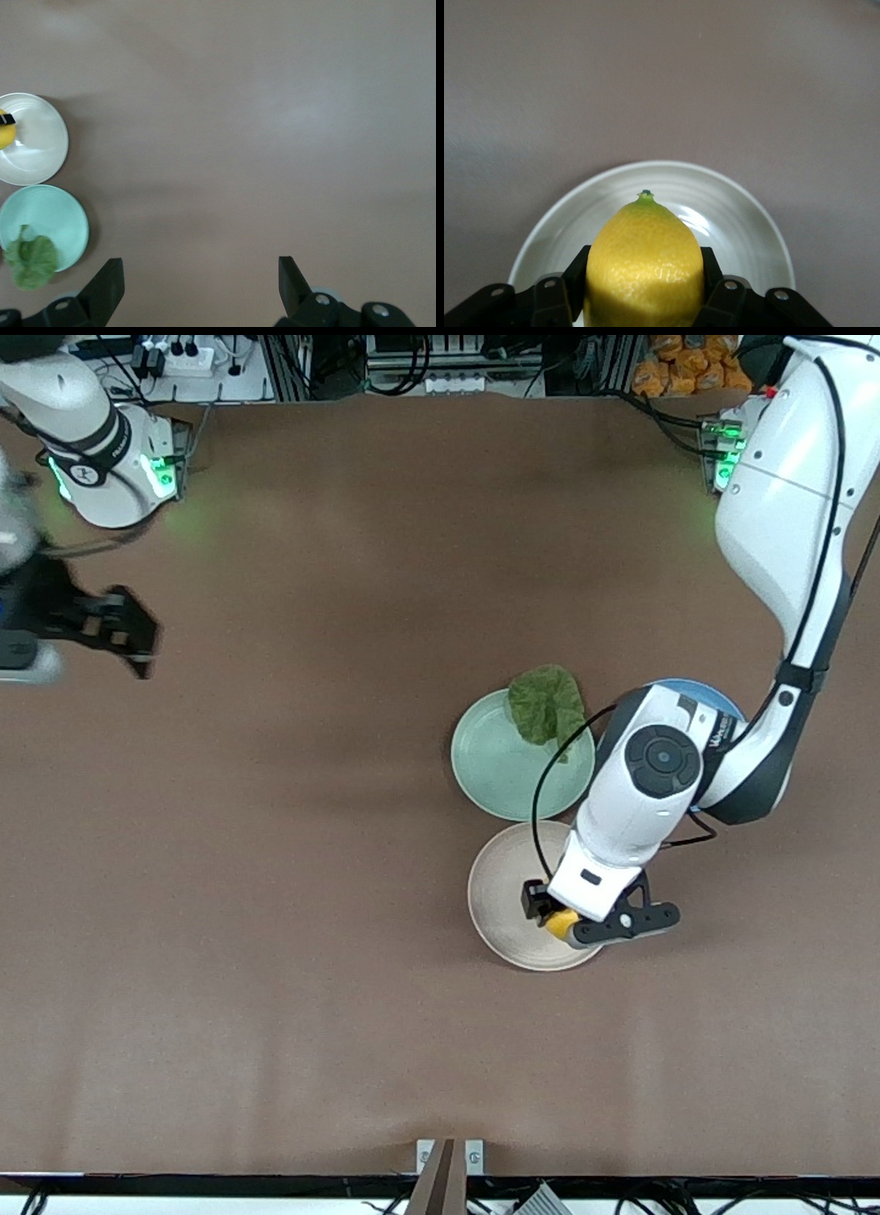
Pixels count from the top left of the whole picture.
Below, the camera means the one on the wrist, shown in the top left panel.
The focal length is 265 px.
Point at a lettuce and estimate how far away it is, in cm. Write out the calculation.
Location: (31, 263)
Edge pixels: (8, 244), (53, 276)
Span in the image = √((53 − 8)² + (276 − 244)²) = 55 px
Physical span ≈ 11.7 cm
Distance = focal length × physical span / span in the image = 265 × 11.7 / 55 = 56.4 cm
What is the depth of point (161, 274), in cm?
59.7
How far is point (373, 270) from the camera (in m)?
0.577
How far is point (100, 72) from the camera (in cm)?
56.0
